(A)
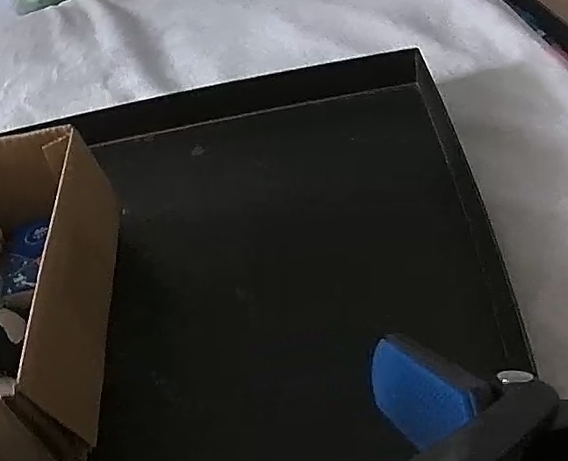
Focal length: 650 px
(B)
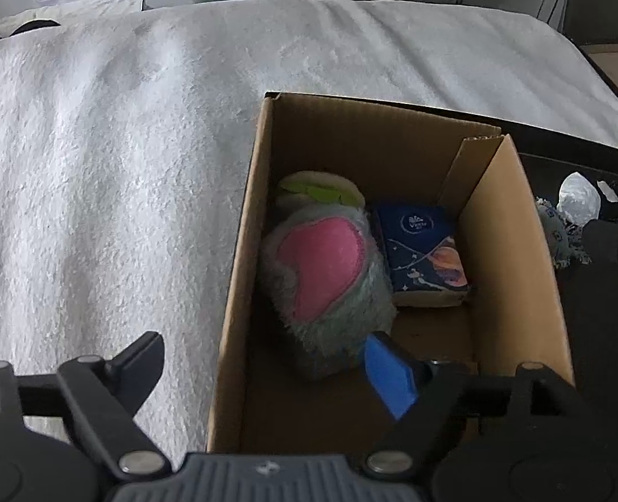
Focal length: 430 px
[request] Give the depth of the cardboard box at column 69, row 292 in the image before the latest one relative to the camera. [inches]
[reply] 13.2
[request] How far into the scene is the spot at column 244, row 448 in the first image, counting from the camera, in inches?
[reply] 13.5
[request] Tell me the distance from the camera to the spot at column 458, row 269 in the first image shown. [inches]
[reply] 15.5
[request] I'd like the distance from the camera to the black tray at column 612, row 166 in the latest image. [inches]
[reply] 14.6
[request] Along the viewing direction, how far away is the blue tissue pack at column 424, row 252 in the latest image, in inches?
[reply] 10.2
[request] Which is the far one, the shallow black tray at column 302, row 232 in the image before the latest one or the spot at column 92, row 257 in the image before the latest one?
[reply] shallow black tray at column 302, row 232 in the image before the latest one
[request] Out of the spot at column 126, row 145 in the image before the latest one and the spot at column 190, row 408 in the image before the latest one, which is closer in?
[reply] spot at column 190, row 408 in the image before the latest one
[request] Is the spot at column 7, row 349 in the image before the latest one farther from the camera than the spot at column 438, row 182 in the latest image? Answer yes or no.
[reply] yes
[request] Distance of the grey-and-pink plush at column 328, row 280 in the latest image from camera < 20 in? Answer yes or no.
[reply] yes
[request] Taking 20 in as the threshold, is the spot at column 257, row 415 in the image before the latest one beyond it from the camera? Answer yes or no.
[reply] no
